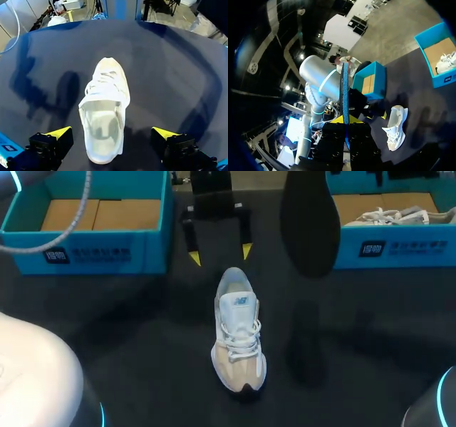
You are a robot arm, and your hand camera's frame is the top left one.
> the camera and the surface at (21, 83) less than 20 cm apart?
no
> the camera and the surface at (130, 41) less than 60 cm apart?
yes
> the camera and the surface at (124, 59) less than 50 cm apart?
yes
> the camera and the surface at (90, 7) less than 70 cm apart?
no
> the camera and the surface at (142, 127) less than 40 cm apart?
yes
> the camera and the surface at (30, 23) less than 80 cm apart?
no
